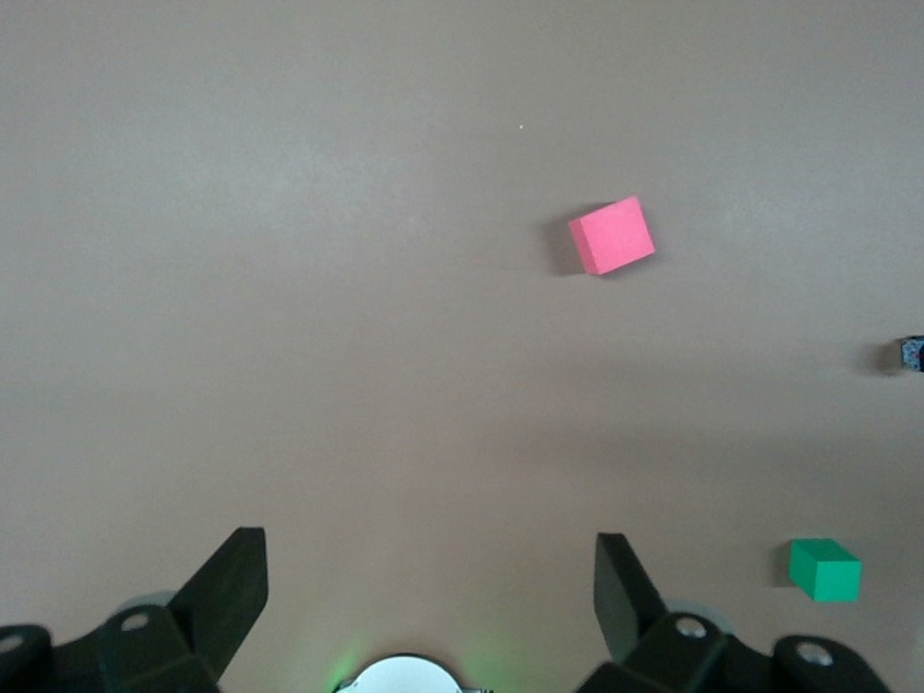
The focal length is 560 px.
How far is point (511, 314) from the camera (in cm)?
61.8
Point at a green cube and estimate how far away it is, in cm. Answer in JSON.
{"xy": [826, 569], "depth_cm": 61.6}
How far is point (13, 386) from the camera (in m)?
0.628
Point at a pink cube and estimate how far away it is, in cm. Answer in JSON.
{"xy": [611, 234], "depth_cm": 54.7}
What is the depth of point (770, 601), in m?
0.676
